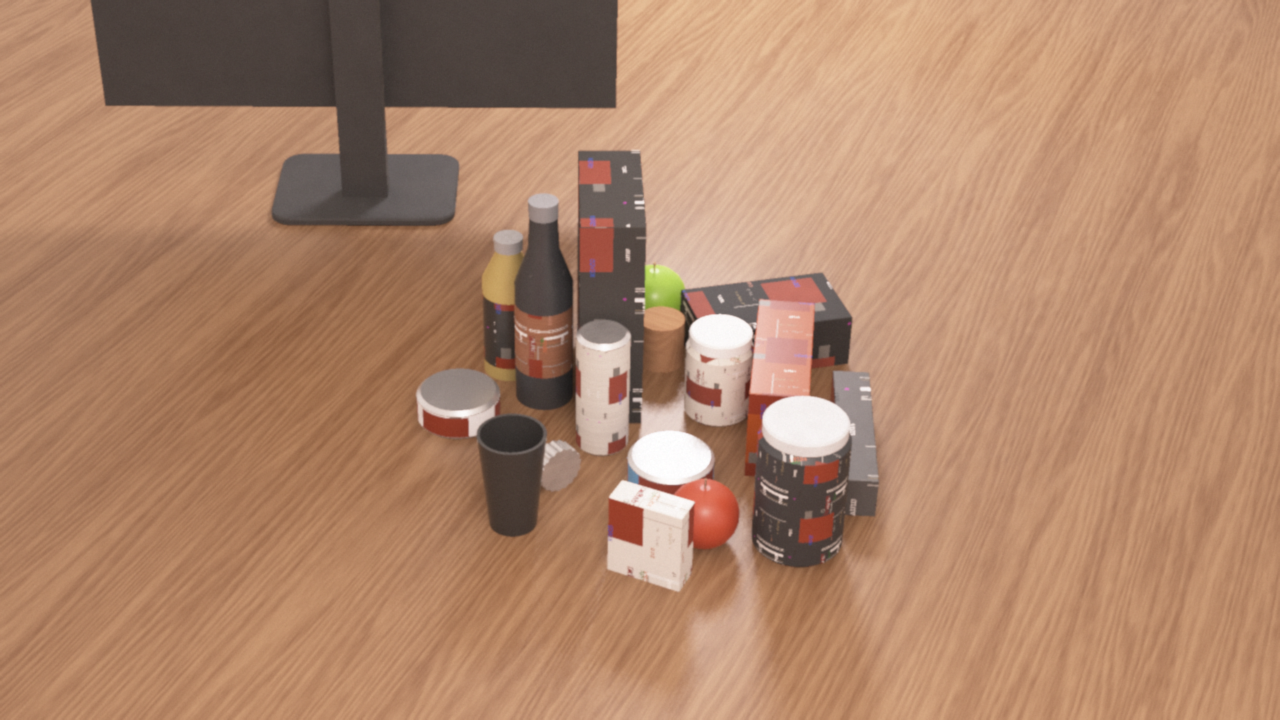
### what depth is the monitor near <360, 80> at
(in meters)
about 2.31 m

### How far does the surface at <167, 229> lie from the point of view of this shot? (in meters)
about 2.34 m

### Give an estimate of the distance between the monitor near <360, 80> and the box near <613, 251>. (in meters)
about 0.55 m

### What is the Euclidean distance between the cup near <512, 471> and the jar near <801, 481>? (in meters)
about 0.27 m

